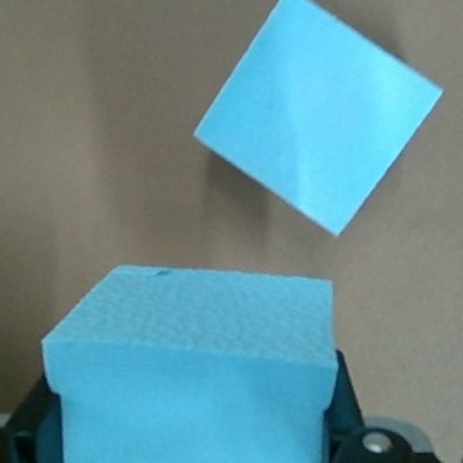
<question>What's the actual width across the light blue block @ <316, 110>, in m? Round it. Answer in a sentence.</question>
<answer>For the light blue block @ <316, 110>, the width is 0.06m.</answer>
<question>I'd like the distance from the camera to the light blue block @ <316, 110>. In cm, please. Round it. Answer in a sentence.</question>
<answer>The camera is separated from the light blue block @ <316, 110> by 22cm.</answer>
